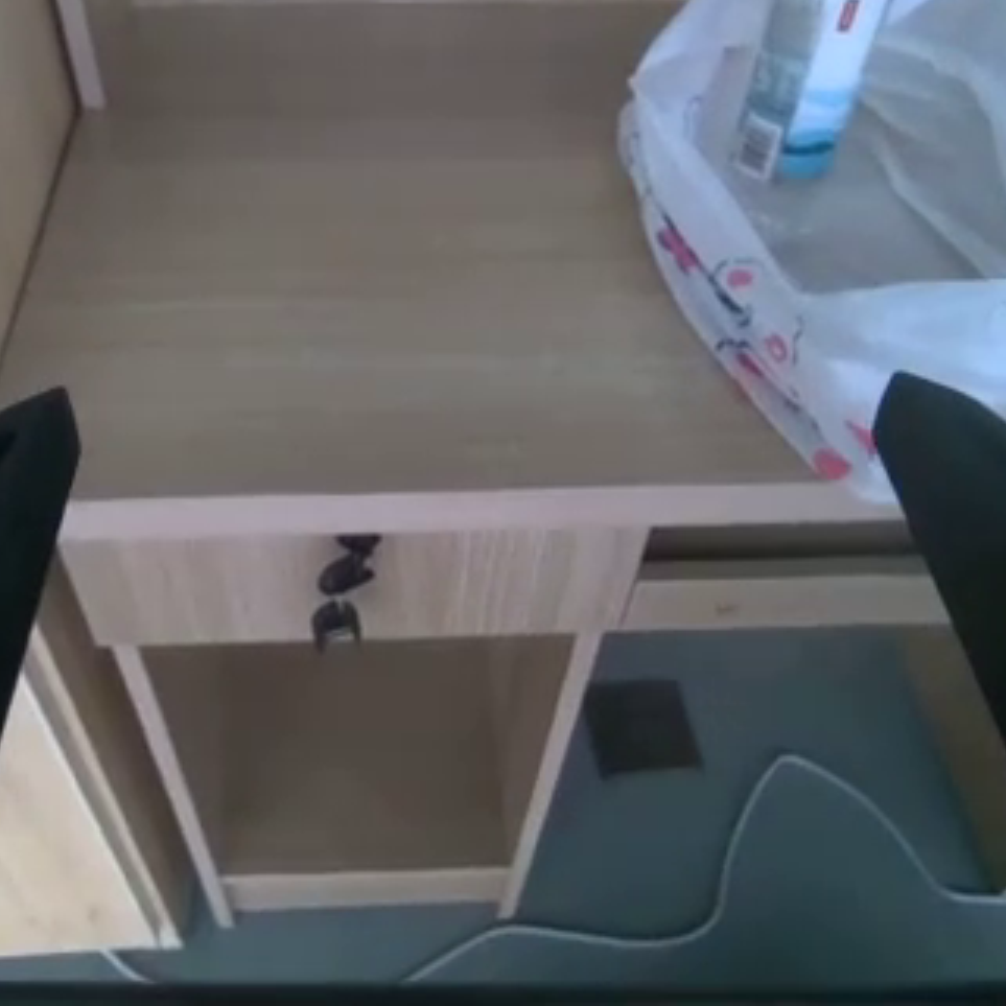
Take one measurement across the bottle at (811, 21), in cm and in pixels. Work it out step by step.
Real span ~ 5.0 cm
Edges: (771, 8), (872, 42)
Span in the image = sqrt((872 - 771)**2 + (42 - 8)**2) = 107 px
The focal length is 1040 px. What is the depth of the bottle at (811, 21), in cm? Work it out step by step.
Distance = focal length * real span / span in the image = 1040 * 5.0 / 107 = 48.6 cm
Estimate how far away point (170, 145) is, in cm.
63.1
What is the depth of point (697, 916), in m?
1.02
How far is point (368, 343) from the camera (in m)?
0.52
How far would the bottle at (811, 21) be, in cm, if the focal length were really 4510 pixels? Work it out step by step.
Distance = focal length * real span / span in the image = 4510 * 5.0 / 107 = 210.7 cm
